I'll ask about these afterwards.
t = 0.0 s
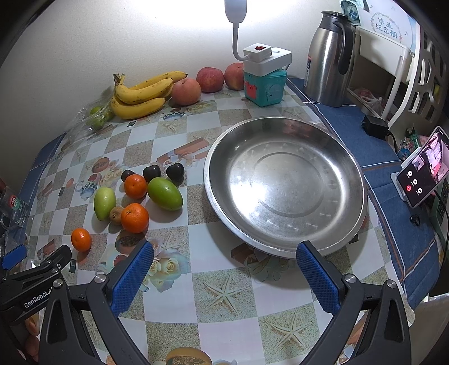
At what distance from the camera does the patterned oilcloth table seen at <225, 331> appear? Around 5.5 in.
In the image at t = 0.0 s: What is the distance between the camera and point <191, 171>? 10.1 in.
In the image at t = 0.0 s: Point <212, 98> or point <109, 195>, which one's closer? I'd say point <109, 195>.
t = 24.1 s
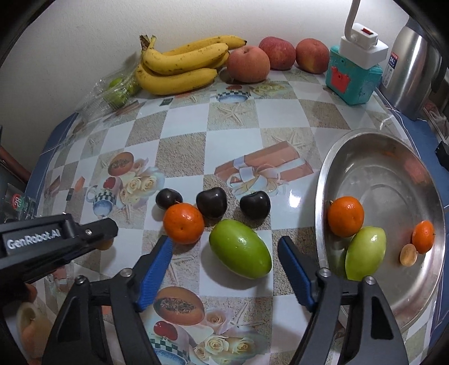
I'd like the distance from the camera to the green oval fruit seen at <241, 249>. Around 4.6 in.
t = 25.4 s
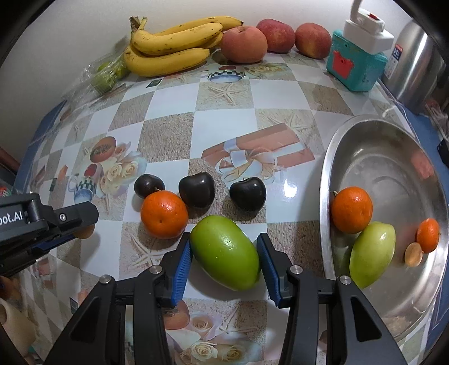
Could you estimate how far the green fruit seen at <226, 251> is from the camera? Maybe 3.7 in.
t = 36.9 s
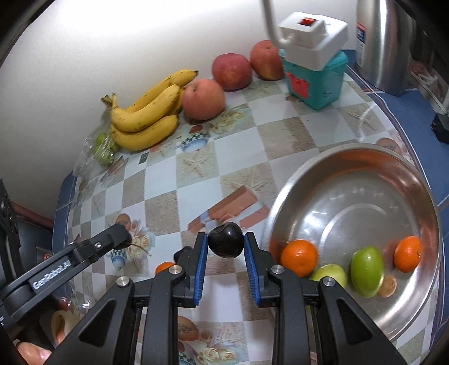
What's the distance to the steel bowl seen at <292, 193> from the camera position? Its depth is about 6.1 in.
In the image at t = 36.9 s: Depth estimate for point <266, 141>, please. About 8.4 in from the camera.
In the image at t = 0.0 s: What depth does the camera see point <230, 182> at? It's 9.3 in away.
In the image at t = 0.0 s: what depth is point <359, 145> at About 10.5 in from the camera.
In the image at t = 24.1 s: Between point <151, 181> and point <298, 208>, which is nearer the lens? Point <298, 208> is nearer.
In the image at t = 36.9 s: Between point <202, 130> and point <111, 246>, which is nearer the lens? Pretty sure it's point <111, 246>.
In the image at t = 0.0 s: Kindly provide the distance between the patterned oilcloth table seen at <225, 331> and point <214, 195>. That's roughly 6.1 in.
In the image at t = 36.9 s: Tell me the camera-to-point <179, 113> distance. Point <179, 113> sits about 12.1 in away.
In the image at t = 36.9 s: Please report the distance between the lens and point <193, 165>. It's about 9.5 in away.
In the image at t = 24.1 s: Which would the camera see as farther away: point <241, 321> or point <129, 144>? point <129, 144>
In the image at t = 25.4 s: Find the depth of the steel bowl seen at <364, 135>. Roughly 4.9 in.
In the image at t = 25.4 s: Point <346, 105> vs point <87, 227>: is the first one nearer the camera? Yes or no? No
